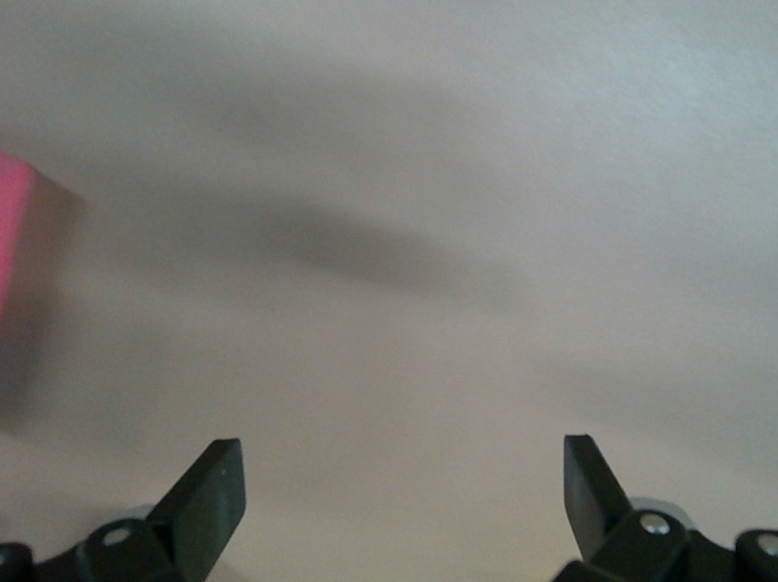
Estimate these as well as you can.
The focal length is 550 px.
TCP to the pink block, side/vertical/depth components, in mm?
left by 232, up by 84 and forward by 153
